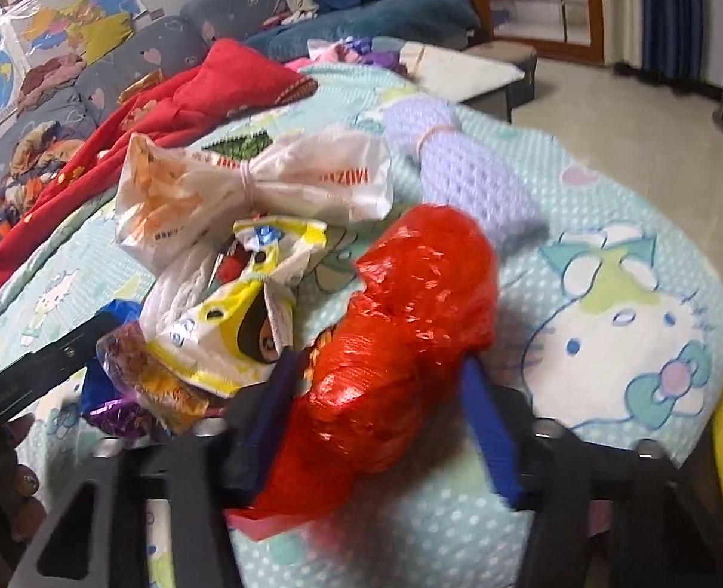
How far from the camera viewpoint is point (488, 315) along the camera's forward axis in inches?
4.78

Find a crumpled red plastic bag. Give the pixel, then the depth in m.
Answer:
[406, 328], 0.114 m

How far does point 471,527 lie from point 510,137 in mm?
248

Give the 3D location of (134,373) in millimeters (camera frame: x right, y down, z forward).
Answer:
(-98, 36, 134)

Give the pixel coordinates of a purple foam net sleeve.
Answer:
[460, 167]

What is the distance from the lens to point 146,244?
172 mm

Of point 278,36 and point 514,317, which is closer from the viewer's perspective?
point 514,317

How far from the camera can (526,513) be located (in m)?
0.099

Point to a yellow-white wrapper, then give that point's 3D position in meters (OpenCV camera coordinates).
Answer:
(239,322), at (-0.056, 0.014, 0.163)

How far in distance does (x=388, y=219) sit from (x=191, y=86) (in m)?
0.438

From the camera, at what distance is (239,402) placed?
9.1cm

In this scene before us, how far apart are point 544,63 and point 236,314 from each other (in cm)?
218.5

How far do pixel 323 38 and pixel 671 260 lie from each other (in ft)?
5.930

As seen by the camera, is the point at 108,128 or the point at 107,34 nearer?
the point at 108,128

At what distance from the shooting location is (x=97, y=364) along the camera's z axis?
157 mm

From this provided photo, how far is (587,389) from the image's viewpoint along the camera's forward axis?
0.119 m

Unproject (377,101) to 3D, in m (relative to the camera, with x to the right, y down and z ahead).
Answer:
(0.015, -0.197, 0.340)

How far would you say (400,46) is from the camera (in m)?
0.922

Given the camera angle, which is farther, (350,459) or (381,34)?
(381,34)

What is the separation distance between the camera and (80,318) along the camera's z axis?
268 mm
